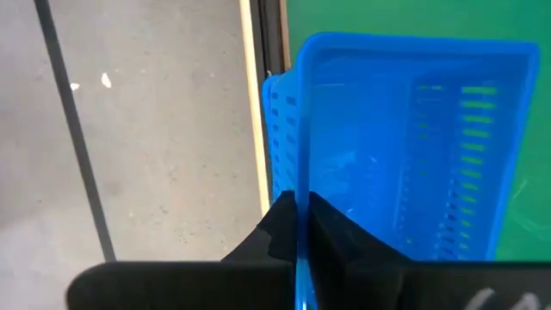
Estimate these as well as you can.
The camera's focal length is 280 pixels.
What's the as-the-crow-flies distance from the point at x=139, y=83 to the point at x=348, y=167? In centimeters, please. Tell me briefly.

About 120.3 cm.

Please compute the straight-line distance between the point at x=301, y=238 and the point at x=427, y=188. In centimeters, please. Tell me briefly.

They're about 10.7 cm apart.

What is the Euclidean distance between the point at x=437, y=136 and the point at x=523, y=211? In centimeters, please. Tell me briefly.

I'd say 12.1 cm.

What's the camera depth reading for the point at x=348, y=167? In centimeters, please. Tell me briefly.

Roughly 17.0 cm.

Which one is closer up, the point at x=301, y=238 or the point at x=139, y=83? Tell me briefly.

Going with the point at x=301, y=238.

